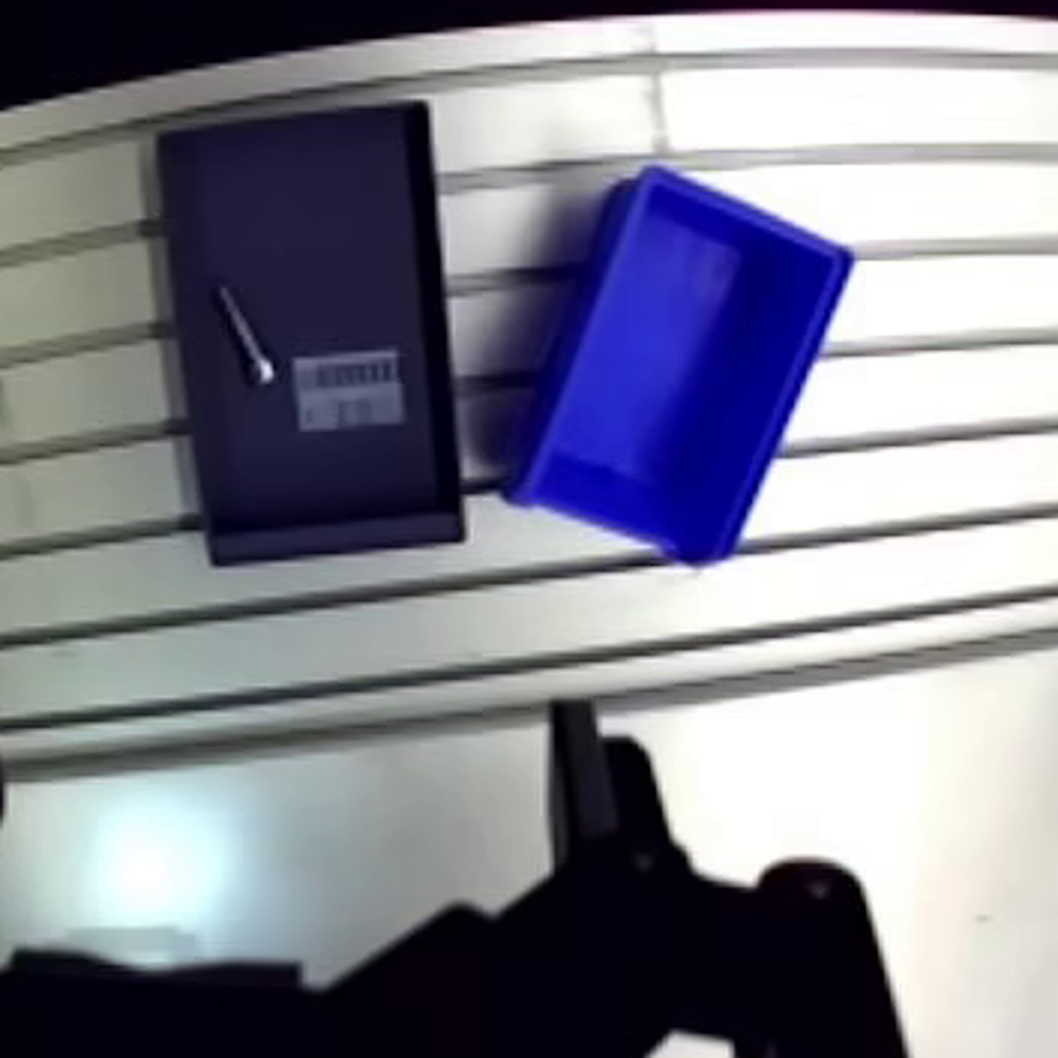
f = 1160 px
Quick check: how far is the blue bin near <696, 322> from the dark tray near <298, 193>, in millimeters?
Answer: distance from the blue bin near <696, 322> to the dark tray near <298, 193> is roughly 202 mm
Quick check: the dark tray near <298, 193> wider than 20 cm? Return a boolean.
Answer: False
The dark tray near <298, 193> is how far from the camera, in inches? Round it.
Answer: The dark tray near <298, 193> lies at roughly 20 in from the camera.
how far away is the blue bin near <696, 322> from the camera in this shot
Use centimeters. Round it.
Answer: In camera coordinates, the blue bin near <696, 322> has a depth of 55 cm.
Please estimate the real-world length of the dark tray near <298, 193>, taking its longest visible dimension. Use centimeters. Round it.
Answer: The estimate for the length of the dark tray near <298, 193> is 21 cm.
